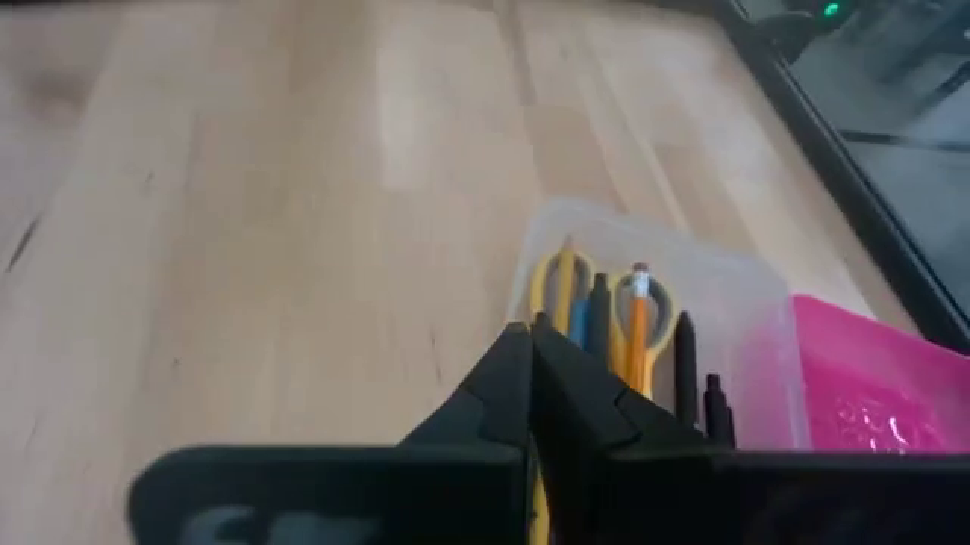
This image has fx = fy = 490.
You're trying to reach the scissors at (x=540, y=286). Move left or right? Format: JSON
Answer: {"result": "right"}
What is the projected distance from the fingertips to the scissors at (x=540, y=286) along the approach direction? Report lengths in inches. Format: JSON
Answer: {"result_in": 4.7}
